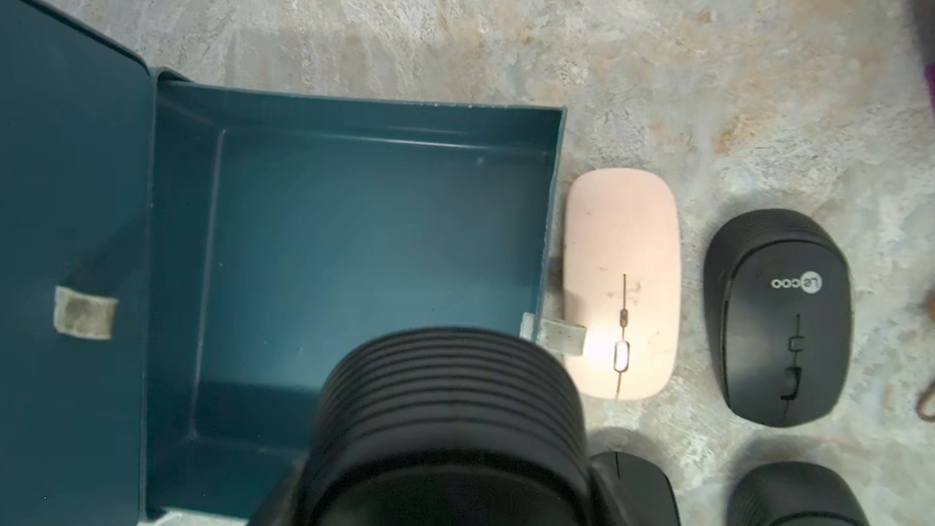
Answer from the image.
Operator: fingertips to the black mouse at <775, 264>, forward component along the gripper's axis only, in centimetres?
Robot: 11.5 centimetres
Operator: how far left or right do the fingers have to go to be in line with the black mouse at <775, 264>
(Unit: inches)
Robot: 5.7 inches to the right
